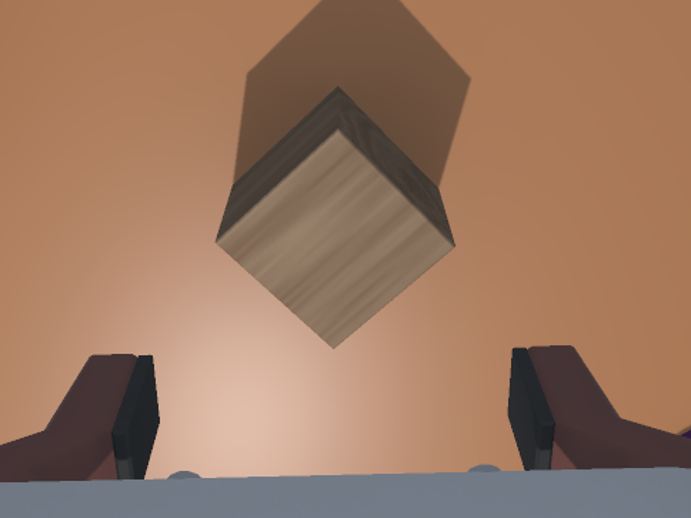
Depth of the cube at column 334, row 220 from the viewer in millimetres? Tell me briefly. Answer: Looks like 199 mm.
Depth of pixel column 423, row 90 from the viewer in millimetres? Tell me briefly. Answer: Looks like 226 mm.
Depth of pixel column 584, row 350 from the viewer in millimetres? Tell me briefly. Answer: Looks like 257 mm.
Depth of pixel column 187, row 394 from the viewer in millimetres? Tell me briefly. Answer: Looks like 262 mm.
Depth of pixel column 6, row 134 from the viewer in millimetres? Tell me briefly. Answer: Looks like 230 mm.
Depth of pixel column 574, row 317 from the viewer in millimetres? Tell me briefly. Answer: Looks like 252 mm.
